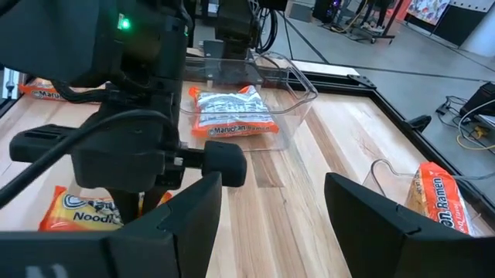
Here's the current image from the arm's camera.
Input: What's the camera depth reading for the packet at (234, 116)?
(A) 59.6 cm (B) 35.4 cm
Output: B
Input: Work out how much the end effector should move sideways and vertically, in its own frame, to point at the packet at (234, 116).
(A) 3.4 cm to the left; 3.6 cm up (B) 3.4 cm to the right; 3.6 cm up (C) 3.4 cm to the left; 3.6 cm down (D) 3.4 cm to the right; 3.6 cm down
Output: C
